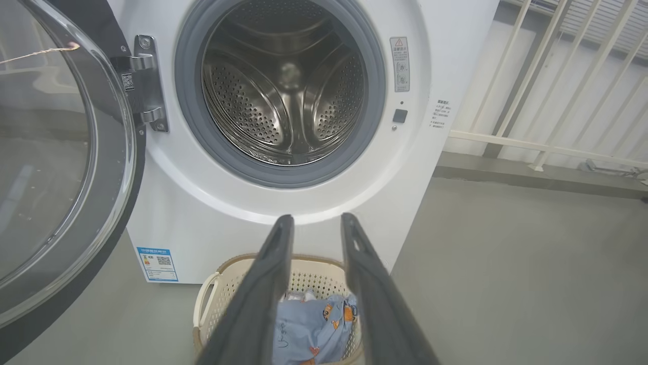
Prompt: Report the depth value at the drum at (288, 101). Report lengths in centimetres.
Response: Estimated at 44.4 centimetres.

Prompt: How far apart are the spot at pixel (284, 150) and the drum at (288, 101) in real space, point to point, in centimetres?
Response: Somewhere around 8.9 centimetres.

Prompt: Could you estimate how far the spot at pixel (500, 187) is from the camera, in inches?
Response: Somewhere near 50.7 inches.

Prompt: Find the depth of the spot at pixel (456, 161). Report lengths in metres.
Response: About 1.355 metres from the camera.

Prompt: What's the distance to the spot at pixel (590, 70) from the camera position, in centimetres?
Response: That's 109.7 centimetres.

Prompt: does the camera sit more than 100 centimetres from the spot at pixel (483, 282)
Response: no

